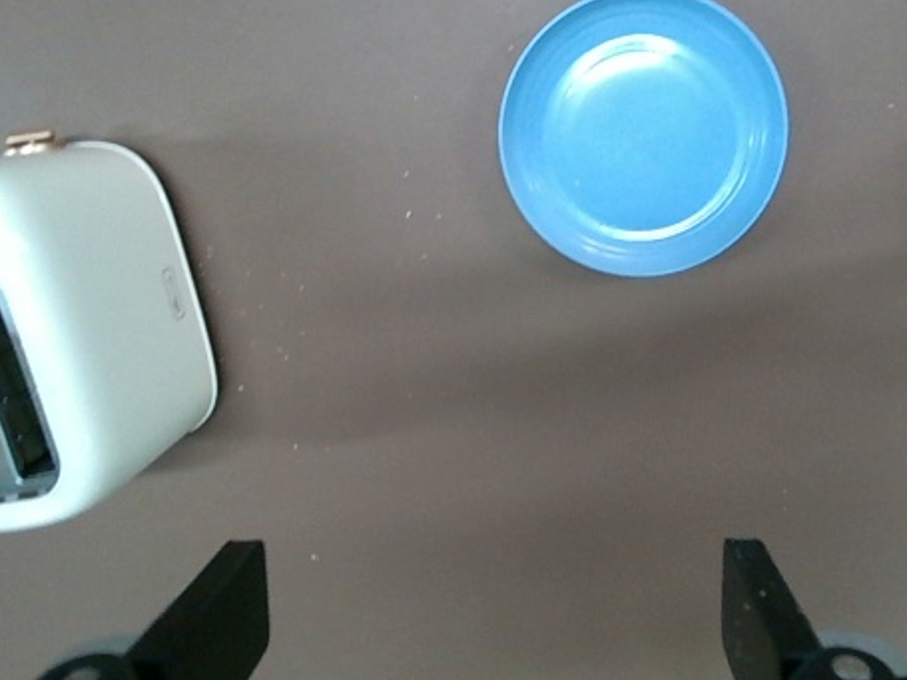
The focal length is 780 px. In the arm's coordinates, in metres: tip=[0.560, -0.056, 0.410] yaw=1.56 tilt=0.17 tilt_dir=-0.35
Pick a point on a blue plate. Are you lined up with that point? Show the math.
Blue plate: pixel (644, 110)
Spot straight below the gripper: (564, 211)
Gap right in the image: about 0.057 m
Gap up in the image: about 0.071 m
Image right, in the arm's axes = (cos(yaw), sin(yaw)) = (cos(1.56), sin(1.56)) = (0.011, 1.000)
Image up, in the arm's axes = (-sin(yaw), cos(yaw)) = (-1.000, 0.011)
Move = gap right * image right + gap up * image up = 0.057 * (0.011, 1.000) + 0.071 * (-1.000, 0.011) = (-0.070, 0.058) m
Target = tip + move = (0.560, -0.056) + (-0.070, 0.058) = (0.490, 0.002) m
Distance to move = sqrt((-0.070)^2 + 0.058^2) = 0.091 m
Lined up (within 0.02 m)? 0.091 >= 0.02, so no
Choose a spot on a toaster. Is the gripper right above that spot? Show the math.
Toaster: pixel (46, 264)
Spot straight below the gripper: (564, 211)
Gap right in the image: about -0.292 m
Gap up in the image: about -0.002 m
Image right, in the arm's axes = (cos(yaw), sin(yaw)) = (cos(1.56), sin(1.56)) = (0.011, 1.000)
Image up, in the arm's axes = (-sin(yaw), cos(yaw)) = (-1.000, 0.011)
Move = gap right * image right + gap up * image up = -0.292 * (0.011, 1.000) + (-0.002) * (-1.000, 0.011) = (-0.001, -0.292) m
Target = tip + move = (0.560, -0.056) + (-0.001, -0.292) = (0.559, -0.348) m
Distance to move = sqrt((-0.001)^2 + (-0.292)^2) = 0.292 m
Lined up (within 0.02 m)? 0.292 >= 0.02, so no
